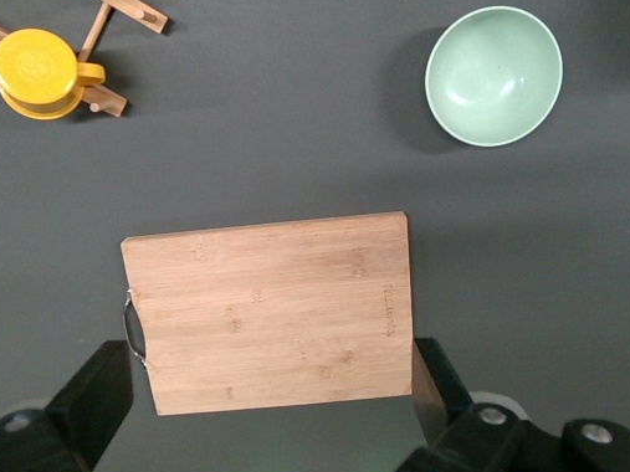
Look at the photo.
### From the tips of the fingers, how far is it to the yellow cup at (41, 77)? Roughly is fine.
approx 37 cm

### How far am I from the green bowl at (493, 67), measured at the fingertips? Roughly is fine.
45 cm in a straight line.

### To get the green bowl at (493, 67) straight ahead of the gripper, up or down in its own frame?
Move the gripper up.

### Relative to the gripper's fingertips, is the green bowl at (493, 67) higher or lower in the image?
In the image, the green bowl at (493, 67) appears higher than the gripper's fingertips.

